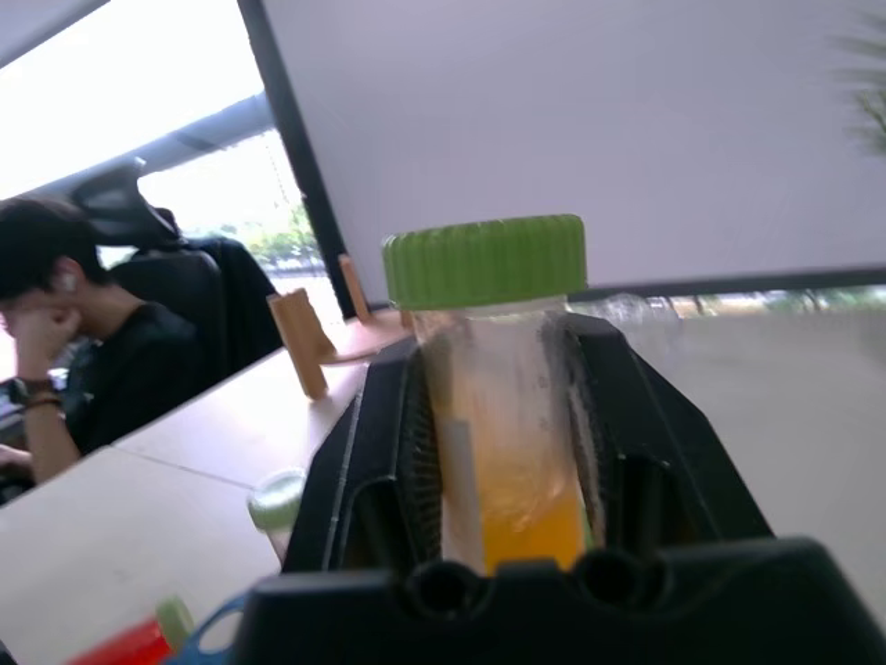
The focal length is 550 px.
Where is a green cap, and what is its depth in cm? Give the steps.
Pixel: (515, 259)
Endpoints: (387, 276), (584, 250)
Apparent size = sqrt((584 - 387)**2 + (276 - 250)**2) = 199 px
Physical size ~ 3.1 cm
Distance = focal length * physical size / apparent size = 550 * 3.1 / 199 = 8.6 cm
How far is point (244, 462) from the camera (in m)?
0.57
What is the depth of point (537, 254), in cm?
8.0
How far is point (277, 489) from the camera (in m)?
0.27
